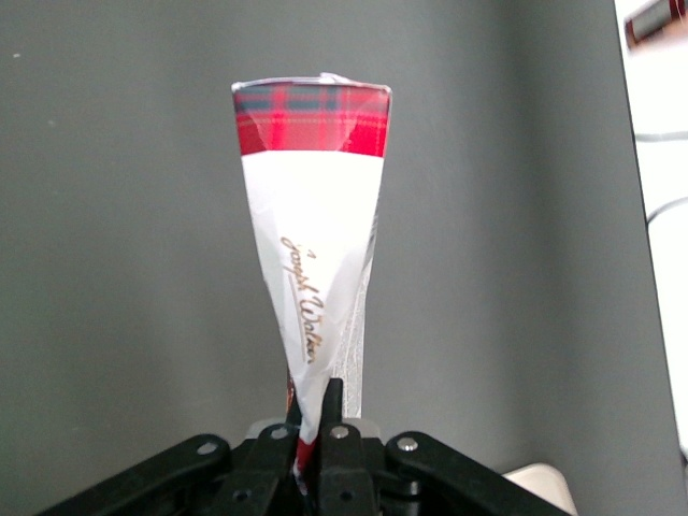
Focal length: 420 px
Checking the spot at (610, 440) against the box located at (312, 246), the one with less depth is the box located at (312, 246).
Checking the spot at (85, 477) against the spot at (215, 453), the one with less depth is the spot at (215, 453).
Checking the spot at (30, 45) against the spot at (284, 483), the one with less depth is the spot at (284, 483).
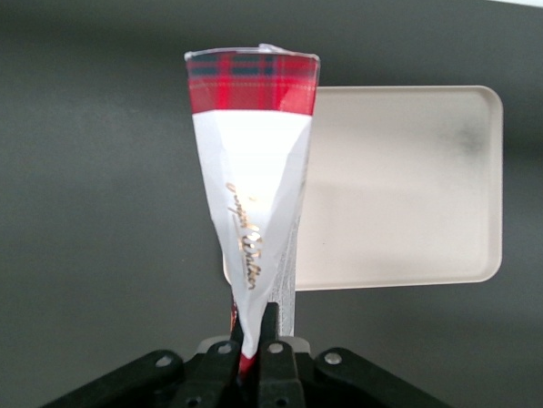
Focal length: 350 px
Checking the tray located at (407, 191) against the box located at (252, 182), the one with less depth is the box.
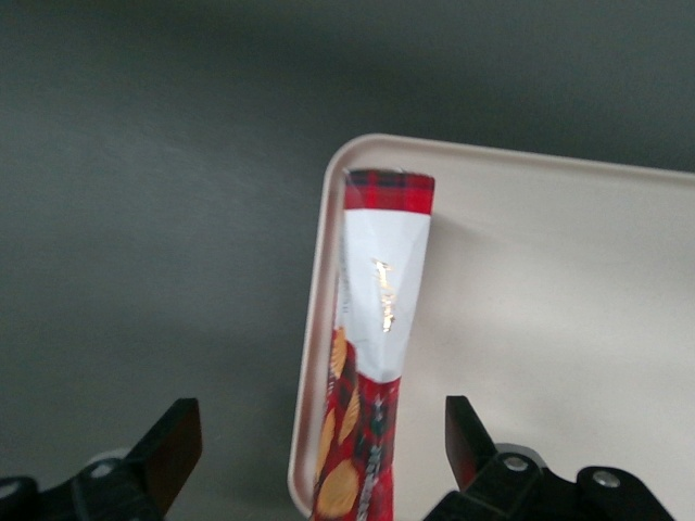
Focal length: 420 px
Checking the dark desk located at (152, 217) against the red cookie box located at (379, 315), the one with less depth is the red cookie box.
